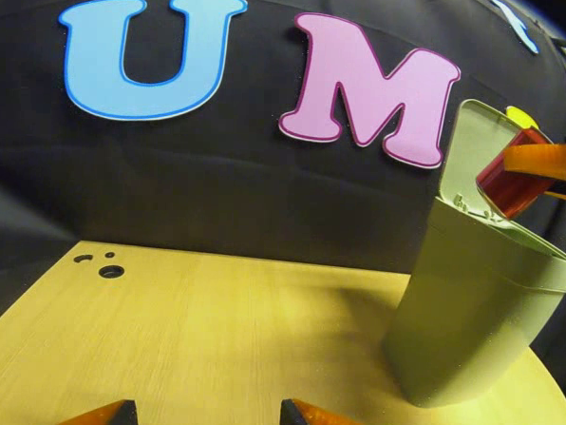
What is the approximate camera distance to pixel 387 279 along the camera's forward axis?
75.6 centimetres

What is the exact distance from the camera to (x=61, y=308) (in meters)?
0.39

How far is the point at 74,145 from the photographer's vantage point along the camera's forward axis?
1.580 feet

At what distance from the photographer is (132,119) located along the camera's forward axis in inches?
18.99

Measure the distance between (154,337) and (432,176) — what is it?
2.183 ft

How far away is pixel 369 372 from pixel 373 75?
0.59m

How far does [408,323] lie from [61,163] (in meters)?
0.71

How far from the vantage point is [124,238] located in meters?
0.62

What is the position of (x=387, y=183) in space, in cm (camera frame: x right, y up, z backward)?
(22.7, 7.6, -63.0)

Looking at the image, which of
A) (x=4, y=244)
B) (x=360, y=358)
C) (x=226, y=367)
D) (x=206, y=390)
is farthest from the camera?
(x=4, y=244)

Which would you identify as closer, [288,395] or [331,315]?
[288,395]

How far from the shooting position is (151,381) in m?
0.30

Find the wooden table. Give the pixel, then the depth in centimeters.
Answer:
(203, 330), 43.3 centimeters

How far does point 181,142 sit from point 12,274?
0.56m

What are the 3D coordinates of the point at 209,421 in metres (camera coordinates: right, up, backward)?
(-0.070, -0.267, -0.261)

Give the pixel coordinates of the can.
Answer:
[507,180]

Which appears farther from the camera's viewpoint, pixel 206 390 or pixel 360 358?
pixel 360 358

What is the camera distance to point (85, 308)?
41.1cm

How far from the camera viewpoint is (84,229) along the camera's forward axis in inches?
23.13
